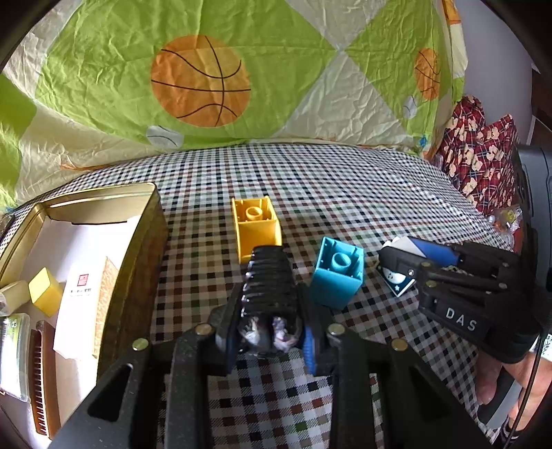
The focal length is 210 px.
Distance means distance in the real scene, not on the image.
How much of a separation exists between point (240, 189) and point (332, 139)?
26.1 centimetres

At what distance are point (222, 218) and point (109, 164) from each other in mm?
284

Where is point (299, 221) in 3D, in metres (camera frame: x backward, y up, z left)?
(-0.224, 0.016, -0.032)

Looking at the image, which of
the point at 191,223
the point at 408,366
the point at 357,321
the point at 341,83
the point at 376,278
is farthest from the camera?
the point at 341,83

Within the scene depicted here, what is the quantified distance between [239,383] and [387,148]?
1.832 ft

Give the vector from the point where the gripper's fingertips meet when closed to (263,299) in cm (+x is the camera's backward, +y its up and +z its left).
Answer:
(3.6, 0.5, 0.3)

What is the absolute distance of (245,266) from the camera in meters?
0.174

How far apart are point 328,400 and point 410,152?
611 mm

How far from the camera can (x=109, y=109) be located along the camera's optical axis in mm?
211

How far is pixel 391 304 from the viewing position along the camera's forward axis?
15.4 centimetres

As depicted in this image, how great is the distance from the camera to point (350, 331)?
0.077 m

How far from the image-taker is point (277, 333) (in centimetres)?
7.9

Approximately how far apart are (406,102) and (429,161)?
28.2cm

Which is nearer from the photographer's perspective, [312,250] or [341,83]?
[312,250]

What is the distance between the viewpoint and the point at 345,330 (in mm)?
78

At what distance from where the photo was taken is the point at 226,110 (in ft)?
0.943

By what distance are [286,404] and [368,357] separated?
0.229 feet

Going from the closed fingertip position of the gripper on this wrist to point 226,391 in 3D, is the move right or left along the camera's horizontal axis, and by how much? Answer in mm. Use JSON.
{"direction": "left", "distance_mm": 26}

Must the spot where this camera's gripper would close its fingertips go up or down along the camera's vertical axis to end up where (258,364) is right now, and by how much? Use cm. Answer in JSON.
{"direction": "down", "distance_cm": 4.7}

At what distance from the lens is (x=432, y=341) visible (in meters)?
0.124

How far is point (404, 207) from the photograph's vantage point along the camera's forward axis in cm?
27.1

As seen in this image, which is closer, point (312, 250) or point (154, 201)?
point (154, 201)

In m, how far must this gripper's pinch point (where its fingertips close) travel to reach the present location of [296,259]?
0.062

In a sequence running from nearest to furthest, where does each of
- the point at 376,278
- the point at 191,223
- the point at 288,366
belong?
the point at 288,366 → the point at 376,278 → the point at 191,223

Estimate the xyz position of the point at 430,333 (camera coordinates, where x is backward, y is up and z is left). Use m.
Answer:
(-0.130, -0.085, -0.141)

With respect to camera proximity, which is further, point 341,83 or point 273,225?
point 341,83

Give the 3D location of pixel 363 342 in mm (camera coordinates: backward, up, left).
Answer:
(-70, -42, -37)
